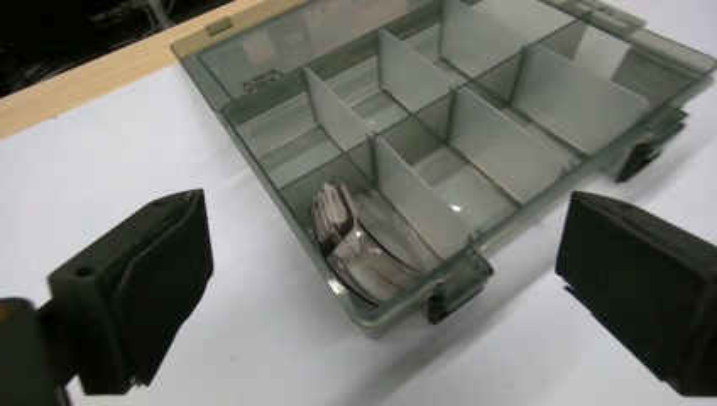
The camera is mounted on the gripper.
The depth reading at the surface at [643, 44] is 17.9 cm.
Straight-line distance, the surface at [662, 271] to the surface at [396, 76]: 16.9 cm.
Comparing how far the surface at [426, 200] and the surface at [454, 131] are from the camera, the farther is the surface at [454, 131].
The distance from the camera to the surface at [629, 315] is 7.5 cm.
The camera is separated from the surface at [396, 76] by 21.0 cm.
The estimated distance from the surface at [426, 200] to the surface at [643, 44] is 14.1 cm.
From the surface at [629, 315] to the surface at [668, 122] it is 12.7 cm.
